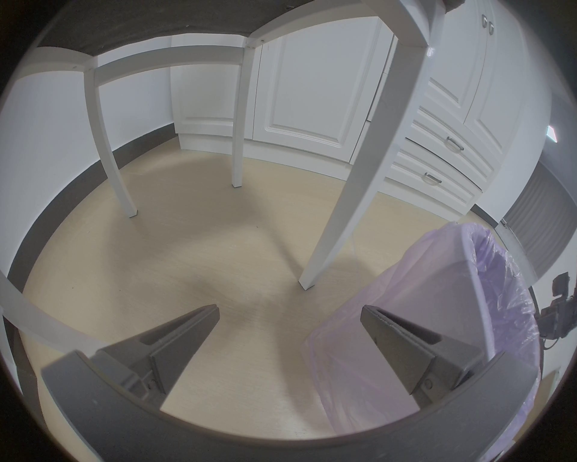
Operator: What is the distance between the camera and the point at column 270, row 181? (Unit: meters) Return JSON.
Robot: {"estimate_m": 0.532}
Operator: What is the distance between the camera and the point at column 264, row 158? (Unit: meters) Return JSON.
Robot: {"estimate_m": 0.634}
Operator: What is the distance between the camera and the point at column 366, row 170? (Unit: meters) Return JSON.
Robot: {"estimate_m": 0.120}
Operator: What is the distance between the camera and the point at column 170, row 257? (Unit: meters) Return JSON.
Robot: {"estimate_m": 0.275}
Operator: What is the distance between the camera and the point at column 200, row 147? (Unit: meters) Return JSON.
Robot: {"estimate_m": 0.623}
Operator: What is the distance between the camera and the point at column 319, row 346? (Unit: meters) Return JSON.
Robot: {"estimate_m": 0.218}
Operator: Tell me the distance between the camera and the point at column 257, row 181. (Unit: meters) Return JSON.
Robot: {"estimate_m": 0.520}
